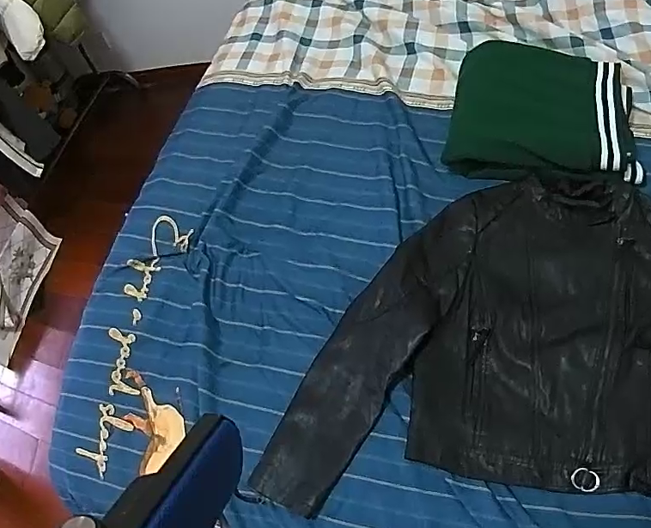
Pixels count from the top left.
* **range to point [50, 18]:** 52.6in
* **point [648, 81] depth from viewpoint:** 32.0in
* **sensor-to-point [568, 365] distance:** 24.8in
